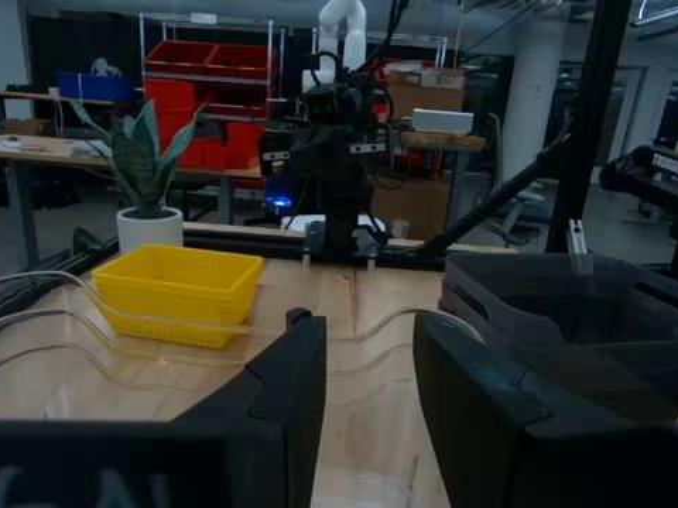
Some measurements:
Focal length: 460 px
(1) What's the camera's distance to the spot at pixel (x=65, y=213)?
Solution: 362.3cm
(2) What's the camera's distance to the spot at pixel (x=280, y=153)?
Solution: 61.5cm
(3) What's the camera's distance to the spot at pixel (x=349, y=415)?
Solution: 41.1cm
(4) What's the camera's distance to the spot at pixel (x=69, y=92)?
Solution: 359.4cm
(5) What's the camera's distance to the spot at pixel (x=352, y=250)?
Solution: 76.7cm
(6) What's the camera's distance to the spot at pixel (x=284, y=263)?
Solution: 77.0cm
